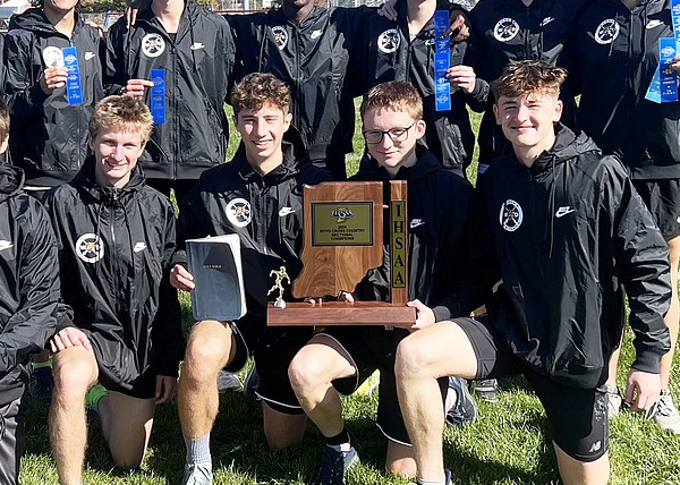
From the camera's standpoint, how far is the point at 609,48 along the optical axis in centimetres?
390

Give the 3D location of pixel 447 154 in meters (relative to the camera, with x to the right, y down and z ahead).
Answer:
(0.51, -0.42, 4.24)

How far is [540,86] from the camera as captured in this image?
317cm

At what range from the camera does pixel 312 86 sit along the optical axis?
14.3 ft

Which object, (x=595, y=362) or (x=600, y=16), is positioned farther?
(x=600, y=16)

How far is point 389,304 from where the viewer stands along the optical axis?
328cm

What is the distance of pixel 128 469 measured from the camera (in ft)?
11.9

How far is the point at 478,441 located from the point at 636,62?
1.75 m

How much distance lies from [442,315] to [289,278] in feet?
2.09

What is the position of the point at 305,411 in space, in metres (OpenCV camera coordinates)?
(-0.14, 0.67, 3.52)

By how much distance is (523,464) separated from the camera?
3.67 meters

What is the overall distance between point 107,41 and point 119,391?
186 centimetres

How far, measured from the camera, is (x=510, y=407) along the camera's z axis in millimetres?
4174

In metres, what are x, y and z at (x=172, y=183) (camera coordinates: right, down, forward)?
(-0.84, -0.30, 4.36)

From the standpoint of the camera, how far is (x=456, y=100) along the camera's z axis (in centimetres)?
431

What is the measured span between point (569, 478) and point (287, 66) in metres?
2.27

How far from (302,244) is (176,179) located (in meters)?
1.05

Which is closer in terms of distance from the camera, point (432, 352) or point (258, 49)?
point (432, 352)

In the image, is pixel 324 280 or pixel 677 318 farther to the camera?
pixel 677 318

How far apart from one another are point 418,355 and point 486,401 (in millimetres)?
1175

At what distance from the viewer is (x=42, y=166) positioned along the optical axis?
4.14 metres
